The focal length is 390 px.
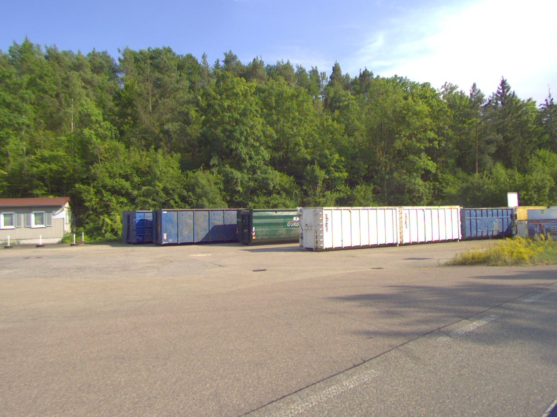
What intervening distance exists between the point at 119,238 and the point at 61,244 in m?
4.83

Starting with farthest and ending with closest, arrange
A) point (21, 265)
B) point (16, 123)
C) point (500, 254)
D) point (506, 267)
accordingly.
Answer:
1. point (16, 123)
2. point (21, 265)
3. point (500, 254)
4. point (506, 267)

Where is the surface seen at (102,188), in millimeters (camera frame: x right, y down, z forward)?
(-16351, -1758, 34907)

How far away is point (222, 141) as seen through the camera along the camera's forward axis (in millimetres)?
42042

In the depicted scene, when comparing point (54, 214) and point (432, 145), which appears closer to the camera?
point (54, 214)

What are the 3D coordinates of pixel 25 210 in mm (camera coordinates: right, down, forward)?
(-21145, 178, 31183)

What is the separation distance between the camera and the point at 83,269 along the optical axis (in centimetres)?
1584

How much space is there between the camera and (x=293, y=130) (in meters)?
46.5

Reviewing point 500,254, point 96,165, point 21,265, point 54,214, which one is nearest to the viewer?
point 500,254

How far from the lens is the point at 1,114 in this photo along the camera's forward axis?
3557 centimetres

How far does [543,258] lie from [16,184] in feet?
150

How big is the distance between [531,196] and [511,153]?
52.5ft

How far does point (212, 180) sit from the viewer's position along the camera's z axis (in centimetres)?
3824

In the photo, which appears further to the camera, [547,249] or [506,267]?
[547,249]

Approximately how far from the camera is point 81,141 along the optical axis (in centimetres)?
4143

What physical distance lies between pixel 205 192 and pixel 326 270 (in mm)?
24269

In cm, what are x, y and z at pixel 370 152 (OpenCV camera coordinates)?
(1153, -678, 4924)

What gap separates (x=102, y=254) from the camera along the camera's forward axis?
75.7 ft

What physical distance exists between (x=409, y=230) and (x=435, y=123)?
88.0 ft

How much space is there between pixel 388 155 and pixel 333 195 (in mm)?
9213

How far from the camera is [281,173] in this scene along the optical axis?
147 ft

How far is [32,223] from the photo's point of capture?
103 ft

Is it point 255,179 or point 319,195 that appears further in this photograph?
point 255,179
